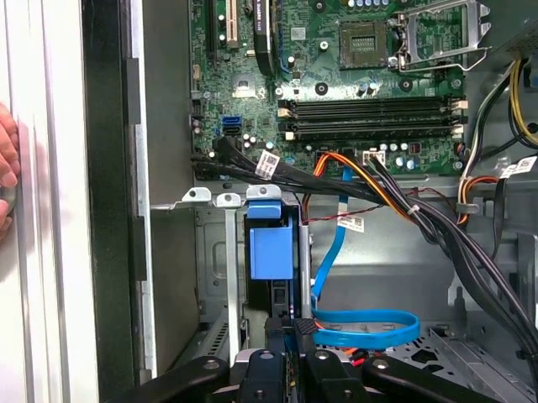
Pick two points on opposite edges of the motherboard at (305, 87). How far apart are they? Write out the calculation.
True size ≈ 24.5 cm
Opposite edges: (192, 87), (463, 87)
Apparent size = 463 - 192 = 271 px
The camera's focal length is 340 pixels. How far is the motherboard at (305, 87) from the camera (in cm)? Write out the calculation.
Depth = focal length * true size / apparent size = 340 * 24.5 / 271 = 30.7 cm
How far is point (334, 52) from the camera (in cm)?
30.2
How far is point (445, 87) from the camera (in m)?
0.295
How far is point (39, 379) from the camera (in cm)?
35.2
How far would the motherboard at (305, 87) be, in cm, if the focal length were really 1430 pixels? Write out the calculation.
Depth = focal length * true size / apparent size = 1430 * 24.5 / 271 = 129.3 cm
